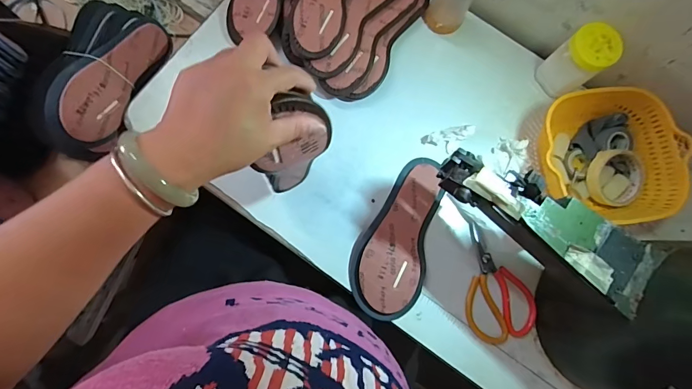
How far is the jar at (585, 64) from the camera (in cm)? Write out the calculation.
Edge pixels: (539, 84), (618, 31)
Physical span ≈ 15.5 cm
Apparent span = √((618 - 539)² + (84 - 31)²) = 95 px
Focal length ≈ 380 px
Depth = focal length × physical span / apparent span = 380 × 15.5 / 95 = 62.0 cm
